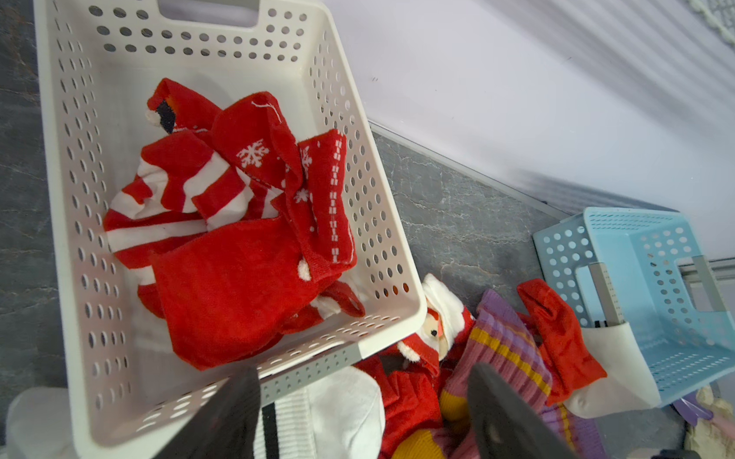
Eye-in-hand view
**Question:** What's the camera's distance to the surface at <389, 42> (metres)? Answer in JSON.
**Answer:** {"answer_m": 0.298}

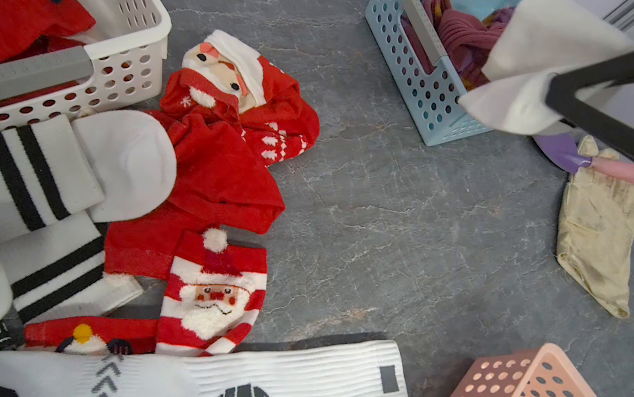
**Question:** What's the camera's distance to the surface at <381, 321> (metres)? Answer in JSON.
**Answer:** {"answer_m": 0.332}

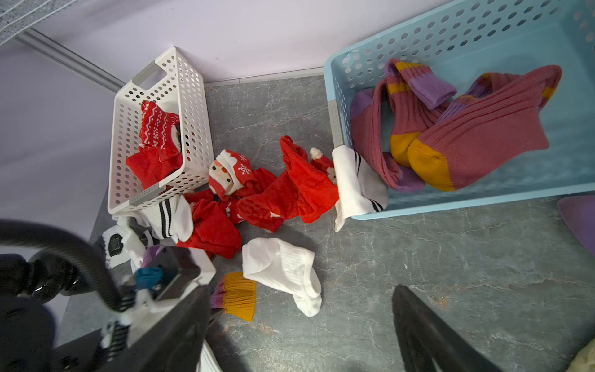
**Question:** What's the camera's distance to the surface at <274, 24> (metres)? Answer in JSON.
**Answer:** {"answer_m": 0.325}

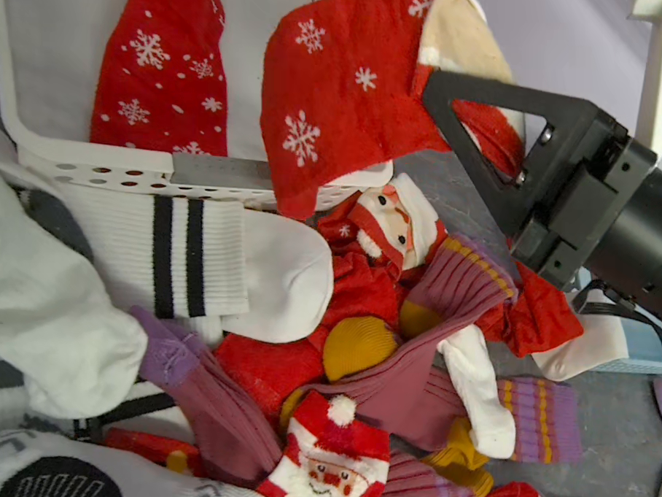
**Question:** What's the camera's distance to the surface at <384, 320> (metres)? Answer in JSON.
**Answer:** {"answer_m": 0.377}

